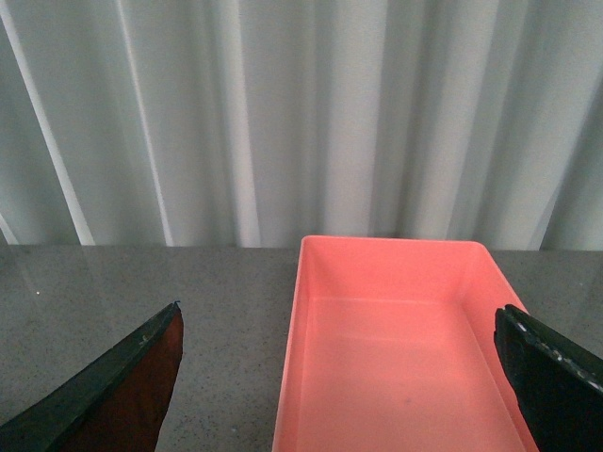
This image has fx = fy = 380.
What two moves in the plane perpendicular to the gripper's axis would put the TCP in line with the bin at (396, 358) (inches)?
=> 4.2 in to the right, 11.6 in down
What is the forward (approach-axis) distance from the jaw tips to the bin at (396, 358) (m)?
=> approx. 0.241 m
